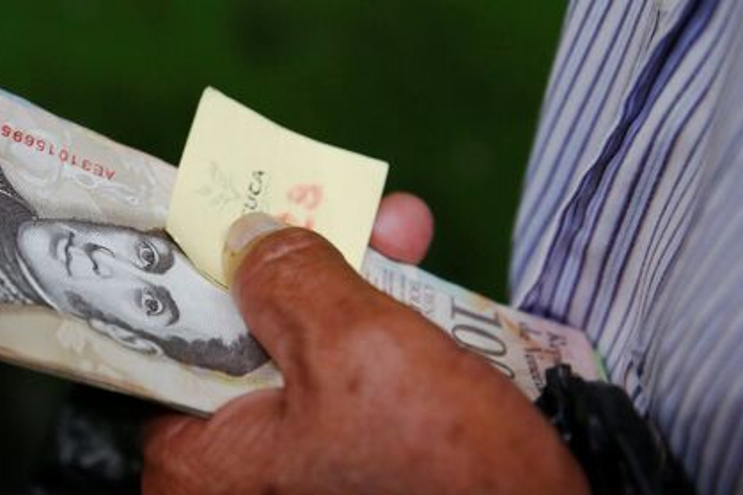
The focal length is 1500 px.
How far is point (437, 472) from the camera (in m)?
0.257
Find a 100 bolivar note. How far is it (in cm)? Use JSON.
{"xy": [91, 259], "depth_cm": 29.8}
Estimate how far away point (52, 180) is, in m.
0.310
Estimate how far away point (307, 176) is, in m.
0.327
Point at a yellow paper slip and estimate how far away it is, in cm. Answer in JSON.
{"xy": [266, 183], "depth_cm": 32.3}
